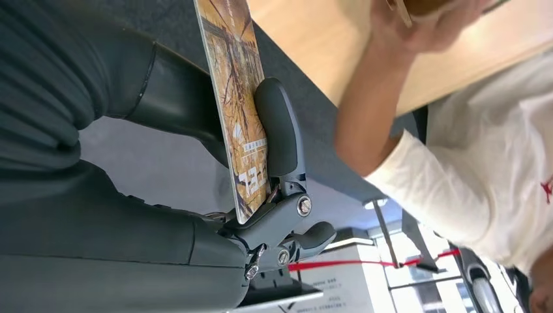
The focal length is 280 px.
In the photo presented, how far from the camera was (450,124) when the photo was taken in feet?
2.120

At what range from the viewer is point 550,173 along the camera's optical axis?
55.6 cm

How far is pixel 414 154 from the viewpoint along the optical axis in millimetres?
519

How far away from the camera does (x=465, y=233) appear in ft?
1.793

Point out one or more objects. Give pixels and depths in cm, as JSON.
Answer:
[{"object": "person", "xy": [469, 162], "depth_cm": 58.0}]

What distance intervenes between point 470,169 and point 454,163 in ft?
0.106

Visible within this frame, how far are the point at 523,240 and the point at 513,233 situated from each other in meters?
0.025

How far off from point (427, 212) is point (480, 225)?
0.105 meters

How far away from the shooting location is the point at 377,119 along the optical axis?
1.457 ft

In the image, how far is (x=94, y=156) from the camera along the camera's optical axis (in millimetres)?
1733

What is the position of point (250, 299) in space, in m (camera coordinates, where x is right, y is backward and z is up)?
(-0.091, -0.999, -0.498)

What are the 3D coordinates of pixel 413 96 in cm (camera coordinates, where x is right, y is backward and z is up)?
(27.4, -55.7, 12.7)

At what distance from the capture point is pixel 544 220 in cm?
54.1

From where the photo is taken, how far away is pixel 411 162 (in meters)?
0.518
